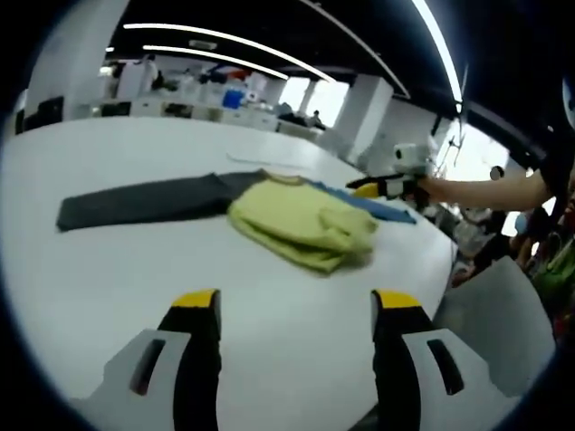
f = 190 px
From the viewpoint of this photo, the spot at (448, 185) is 303 millimeters away.
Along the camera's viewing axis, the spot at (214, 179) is 371 millimeters out.
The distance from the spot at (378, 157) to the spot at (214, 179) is 4946 millimeters.
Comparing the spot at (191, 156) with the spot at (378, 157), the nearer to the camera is the spot at (191, 156).
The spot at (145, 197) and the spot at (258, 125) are 2432 millimeters apart.
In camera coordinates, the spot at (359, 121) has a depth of 3659 millimeters.
